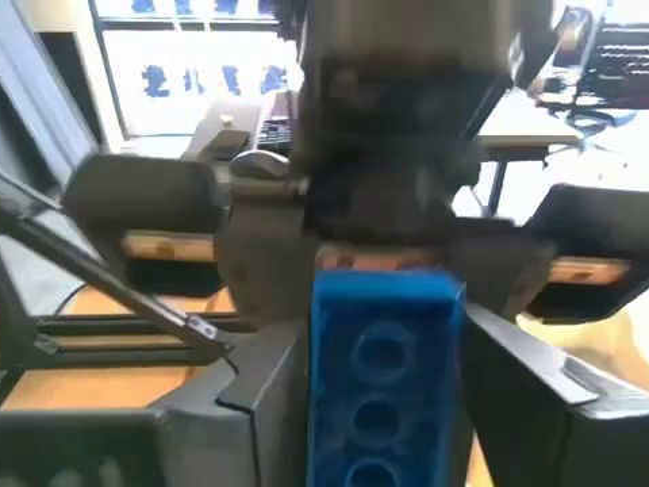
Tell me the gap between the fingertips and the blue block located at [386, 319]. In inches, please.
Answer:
0.5
